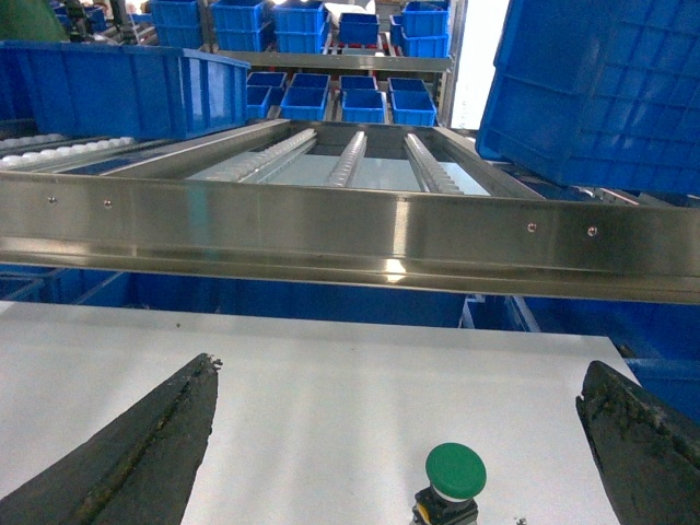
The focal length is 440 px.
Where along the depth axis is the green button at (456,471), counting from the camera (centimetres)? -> about 27.1 cm
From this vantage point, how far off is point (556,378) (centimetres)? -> about 45.1 cm
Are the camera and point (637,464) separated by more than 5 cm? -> yes
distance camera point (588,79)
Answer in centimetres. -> about 42.6 cm
